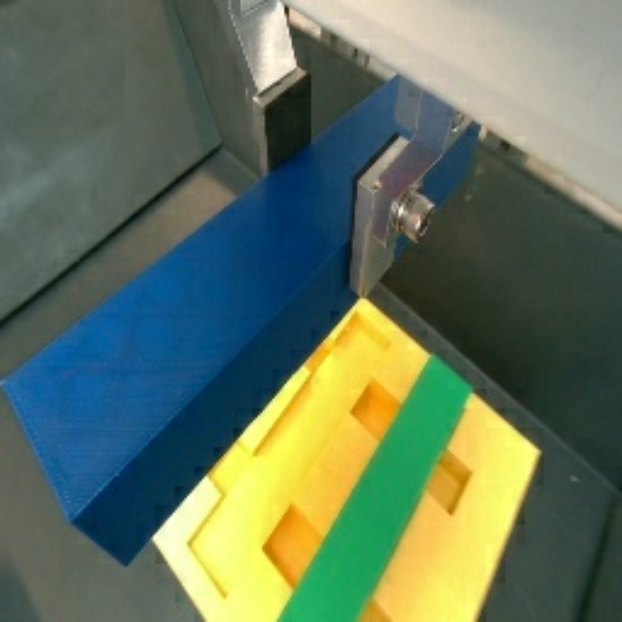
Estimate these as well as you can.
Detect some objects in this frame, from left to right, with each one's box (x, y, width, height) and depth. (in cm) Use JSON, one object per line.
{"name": "yellow block with slots", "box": [156, 301, 383, 321], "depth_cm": 27.4}
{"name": "green bar", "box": [279, 357, 192, 265], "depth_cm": 23.4}

